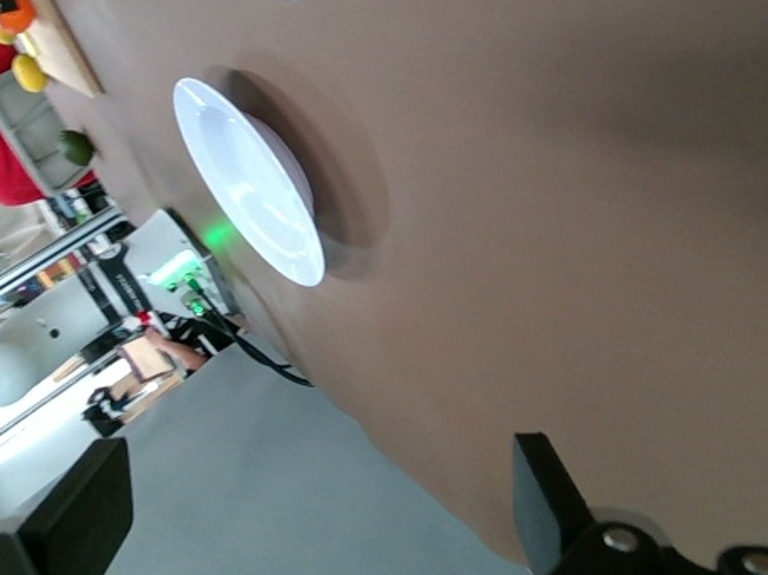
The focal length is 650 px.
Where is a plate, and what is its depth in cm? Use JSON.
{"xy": [254, 181], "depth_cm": 64.1}
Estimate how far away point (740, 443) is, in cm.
31.9
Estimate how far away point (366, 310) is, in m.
0.637
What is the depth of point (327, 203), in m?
0.560
